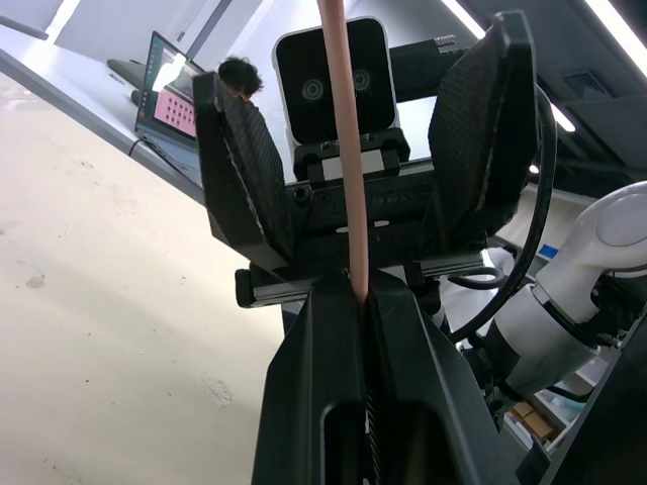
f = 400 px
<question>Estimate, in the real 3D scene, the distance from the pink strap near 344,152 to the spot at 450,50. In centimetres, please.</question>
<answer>around 11.1 centimeters</answer>
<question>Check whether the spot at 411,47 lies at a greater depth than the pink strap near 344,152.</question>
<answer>yes</answer>
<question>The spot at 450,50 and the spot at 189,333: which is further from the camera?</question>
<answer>the spot at 189,333</answer>
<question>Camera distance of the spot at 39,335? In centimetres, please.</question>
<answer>around 22.5 centimeters</answer>
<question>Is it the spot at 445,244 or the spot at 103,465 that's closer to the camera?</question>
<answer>the spot at 445,244</answer>
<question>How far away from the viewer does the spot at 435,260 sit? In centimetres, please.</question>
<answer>around 11.8 centimeters</answer>
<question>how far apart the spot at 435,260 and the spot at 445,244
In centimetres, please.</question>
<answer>around 0.6 centimeters</answer>
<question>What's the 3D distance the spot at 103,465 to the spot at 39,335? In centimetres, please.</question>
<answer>around 8.6 centimeters</answer>
